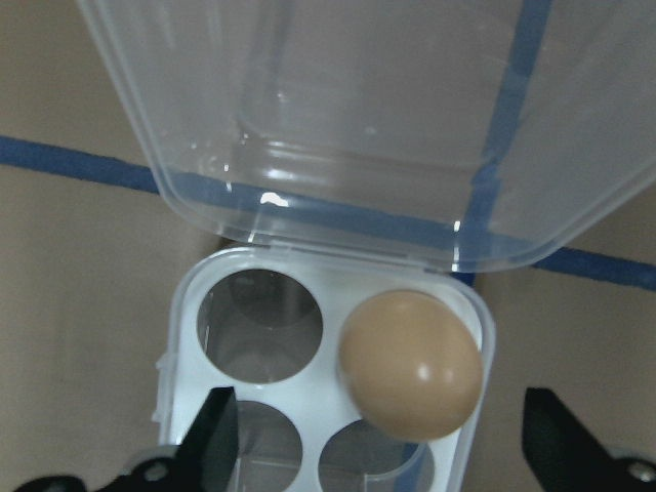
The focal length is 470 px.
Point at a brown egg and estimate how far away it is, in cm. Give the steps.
Position in the image: (411, 366)
Endpoints: (376, 295), (445, 434)
Apparent size = √((445 - 376)² + (434 - 295)²) = 155 px
Actual size ≈ 4.4 cm
Depth = focal length × actual size / apparent size = 470 × 4.4 / 155 = 13.3 cm
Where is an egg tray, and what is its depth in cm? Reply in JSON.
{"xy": [311, 400], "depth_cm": 16.3}
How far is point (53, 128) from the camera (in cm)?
17.0
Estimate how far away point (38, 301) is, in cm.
18.1
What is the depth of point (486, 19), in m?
0.169
